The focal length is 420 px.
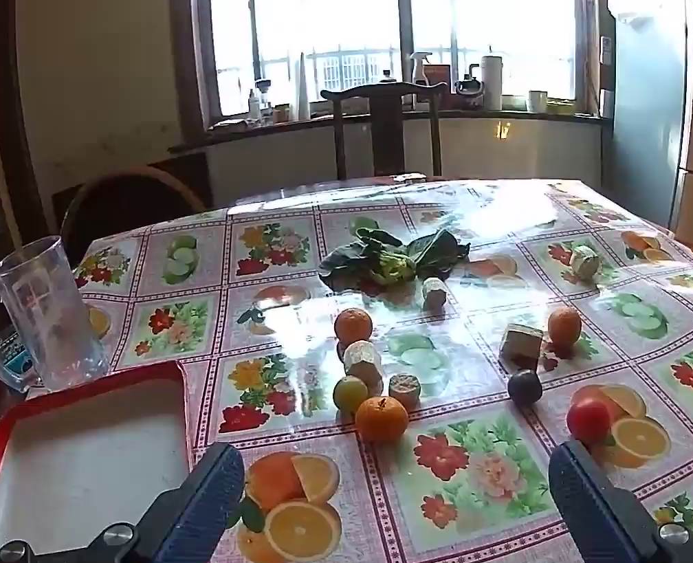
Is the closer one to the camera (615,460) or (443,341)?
(615,460)

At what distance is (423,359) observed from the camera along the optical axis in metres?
0.355

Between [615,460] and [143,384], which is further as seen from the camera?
[143,384]

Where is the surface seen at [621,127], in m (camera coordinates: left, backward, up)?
(-1.160, -1.471, 0.713)

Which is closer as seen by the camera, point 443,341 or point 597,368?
point 597,368

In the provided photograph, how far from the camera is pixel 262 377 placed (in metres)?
0.357

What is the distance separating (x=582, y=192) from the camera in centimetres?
66.2

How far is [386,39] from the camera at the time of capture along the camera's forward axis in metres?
1.618

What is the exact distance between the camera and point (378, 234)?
0.522m

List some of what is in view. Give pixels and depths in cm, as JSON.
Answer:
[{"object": "mandarin orange", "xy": [382, 421], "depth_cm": 26.9}, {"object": "red tomato", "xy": [588, 419], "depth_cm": 23.9}]

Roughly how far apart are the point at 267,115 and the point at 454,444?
5.408ft

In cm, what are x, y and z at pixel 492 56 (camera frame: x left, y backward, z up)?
(-57.9, -153.3, 96.8)

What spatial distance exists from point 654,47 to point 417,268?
155.3 centimetres

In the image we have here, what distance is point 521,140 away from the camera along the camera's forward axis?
1.653m

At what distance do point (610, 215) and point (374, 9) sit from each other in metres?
1.478

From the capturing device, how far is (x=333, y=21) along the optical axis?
5.175ft

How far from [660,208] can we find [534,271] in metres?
1.276

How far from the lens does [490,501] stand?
221 millimetres
